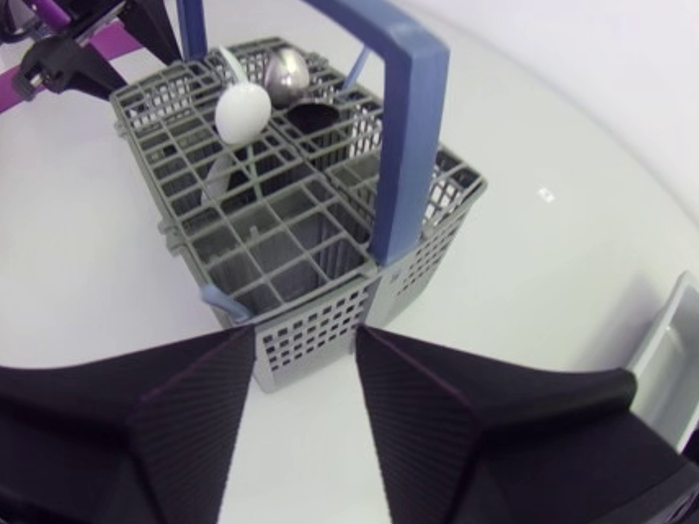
- i need the depth for the metal spoon at (289, 72)
- 0.197 m.
- What's the distance from my viewpoint to the white-bowled spoon at (239, 115)?
- 0.168 m.
- The spot at (177, 95) closer than the spot at (345, 51)? True or false?
- True.
- depth from camera for the spot at (327, 226)
- 0.167 m.
- Which object lies further away from the lens, the spot at (327, 467) or the spot at (515, 41)?
- The spot at (515, 41).
